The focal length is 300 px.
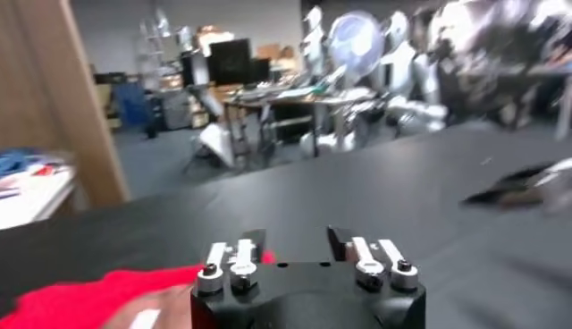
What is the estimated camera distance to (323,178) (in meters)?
0.601

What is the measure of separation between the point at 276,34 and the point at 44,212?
21.878 feet

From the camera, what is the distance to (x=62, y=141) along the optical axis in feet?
3.903

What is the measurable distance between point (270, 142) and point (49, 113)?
266.0cm

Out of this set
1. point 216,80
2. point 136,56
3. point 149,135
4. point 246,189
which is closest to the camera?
point 246,189

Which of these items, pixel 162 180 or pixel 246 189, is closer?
pixel 246 189

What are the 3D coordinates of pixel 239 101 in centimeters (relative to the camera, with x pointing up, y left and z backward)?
(55.8, 40.7, -257.1)

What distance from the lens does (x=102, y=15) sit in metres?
5.951

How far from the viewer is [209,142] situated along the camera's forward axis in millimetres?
3143

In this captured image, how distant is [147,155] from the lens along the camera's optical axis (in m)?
4.282

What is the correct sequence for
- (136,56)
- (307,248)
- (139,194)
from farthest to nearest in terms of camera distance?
(136,56) → (139,194) → (307,248)

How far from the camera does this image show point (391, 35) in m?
1.930

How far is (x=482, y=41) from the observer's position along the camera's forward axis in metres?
3.071

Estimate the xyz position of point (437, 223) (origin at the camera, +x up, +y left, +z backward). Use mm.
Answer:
(-81, -211, -407)

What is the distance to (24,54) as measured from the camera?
1076mm

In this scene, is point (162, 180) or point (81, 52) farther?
point (162, 180)

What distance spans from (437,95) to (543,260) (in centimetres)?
177.8

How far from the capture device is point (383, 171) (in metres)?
0.607

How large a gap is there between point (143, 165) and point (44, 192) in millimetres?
3250

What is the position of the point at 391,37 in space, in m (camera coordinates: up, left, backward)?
(0.851, -0.700, -1.939)

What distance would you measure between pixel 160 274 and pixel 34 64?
120.1 cm

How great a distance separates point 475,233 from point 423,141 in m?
0.439

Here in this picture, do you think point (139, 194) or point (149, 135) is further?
point (149, 135)
